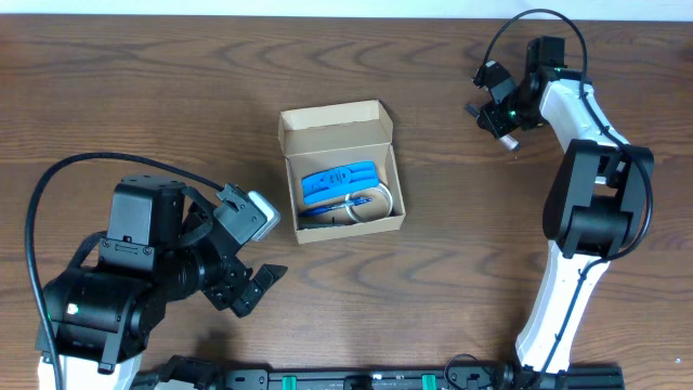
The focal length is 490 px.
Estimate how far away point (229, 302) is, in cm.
54.8
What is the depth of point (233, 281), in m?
0.539
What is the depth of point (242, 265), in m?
0.535
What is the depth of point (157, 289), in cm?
42.6
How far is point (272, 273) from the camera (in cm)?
55.5
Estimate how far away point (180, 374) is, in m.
0.674
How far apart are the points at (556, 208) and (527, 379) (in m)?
0.254
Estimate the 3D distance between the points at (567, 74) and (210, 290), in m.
0.589
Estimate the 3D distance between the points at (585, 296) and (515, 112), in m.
0.359
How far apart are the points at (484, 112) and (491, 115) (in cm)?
1.4
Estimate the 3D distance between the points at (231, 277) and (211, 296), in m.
0.039
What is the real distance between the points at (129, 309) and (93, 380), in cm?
5.9
